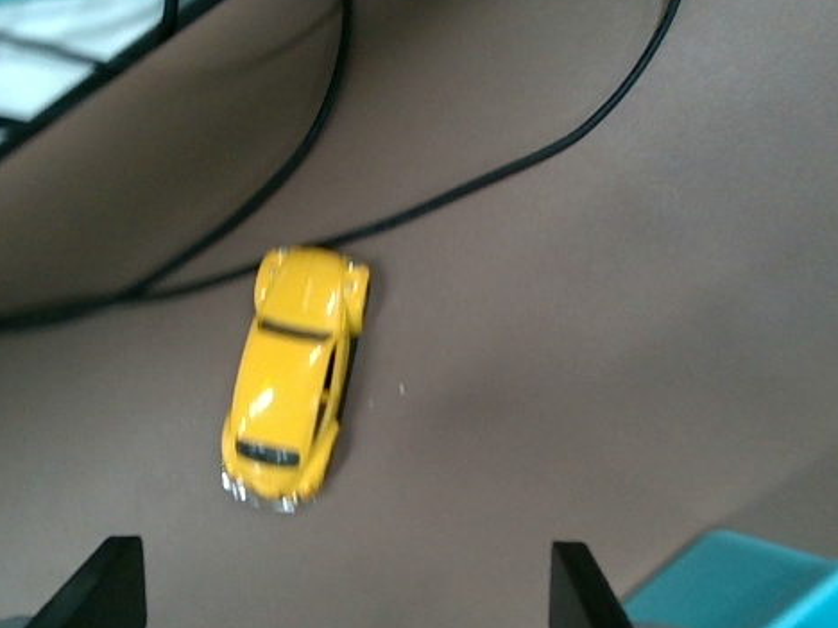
Q: From the point of view of a person staring straight into this camera, is the car at (292, 376) toward their right or left?
A) right B) left
A: A
Q: If this photo were rotated 360 degrees, which side would the bin at (772, 607) be on, right or left?
A) right B) left
A: A
Q: A crop window starts centred on the image; to move it farther from the bin at (772, 607), should it slide right or left?
A) left B) right
A: A
